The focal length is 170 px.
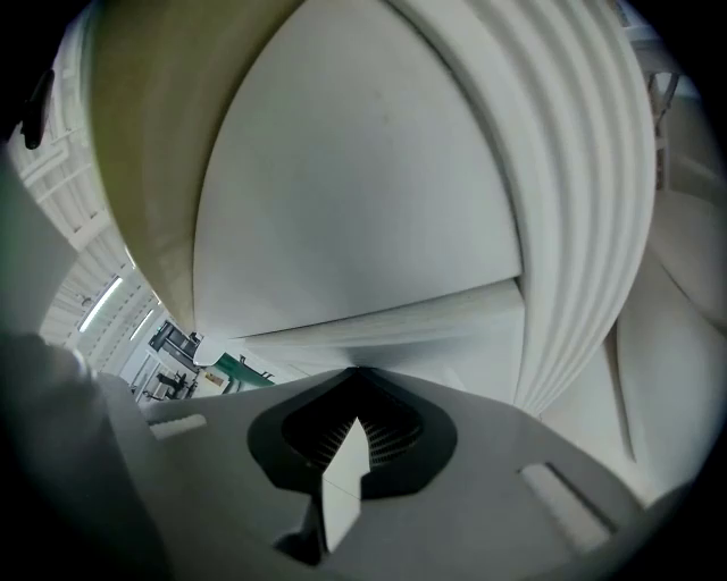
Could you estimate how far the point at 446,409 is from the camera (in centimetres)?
5.7

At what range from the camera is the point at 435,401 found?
6.4 cm

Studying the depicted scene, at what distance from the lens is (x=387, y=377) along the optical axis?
0.090 meters

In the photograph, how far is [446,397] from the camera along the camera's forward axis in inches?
2.56

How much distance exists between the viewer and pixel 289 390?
0.071 metres

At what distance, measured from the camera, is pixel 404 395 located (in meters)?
0.069

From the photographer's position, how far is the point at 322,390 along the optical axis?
0.075 m
